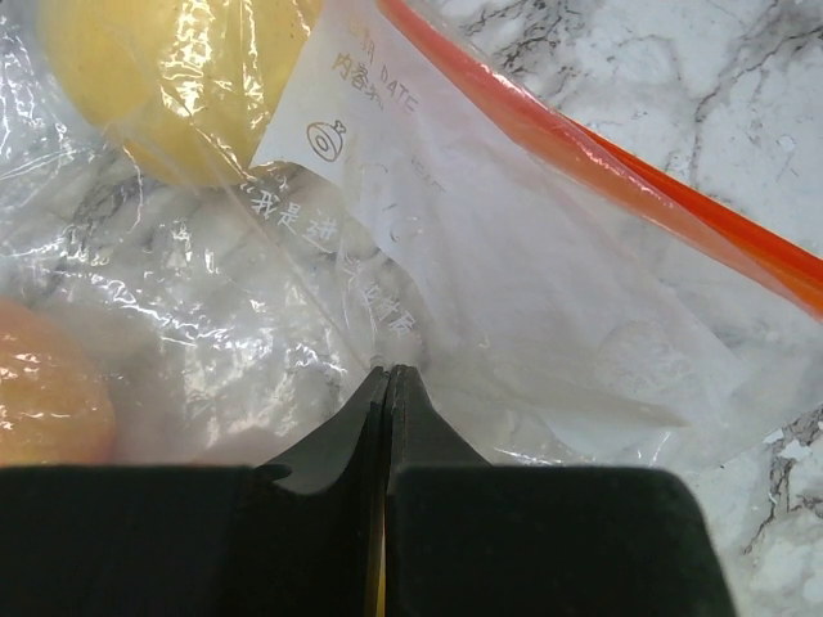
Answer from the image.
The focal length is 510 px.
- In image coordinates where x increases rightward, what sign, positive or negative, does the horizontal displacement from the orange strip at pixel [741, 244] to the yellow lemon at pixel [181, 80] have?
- negative
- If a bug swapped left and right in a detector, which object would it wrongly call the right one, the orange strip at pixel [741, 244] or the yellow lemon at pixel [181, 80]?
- the yellow lemon
